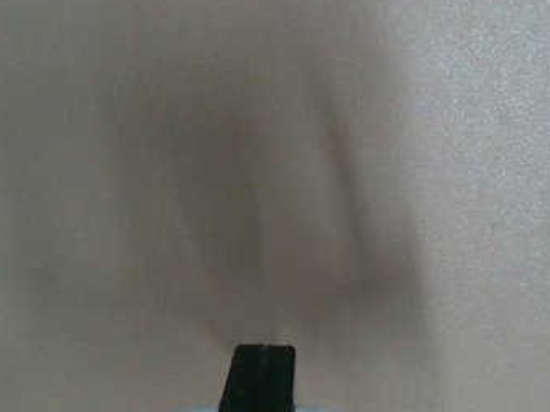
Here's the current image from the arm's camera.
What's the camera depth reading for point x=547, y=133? about 15.2 cm
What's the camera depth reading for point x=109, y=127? about 16.5 cm
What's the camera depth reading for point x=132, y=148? about 16.6 cm
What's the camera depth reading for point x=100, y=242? about 17.5 cm
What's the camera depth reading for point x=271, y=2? about 15.1 cm
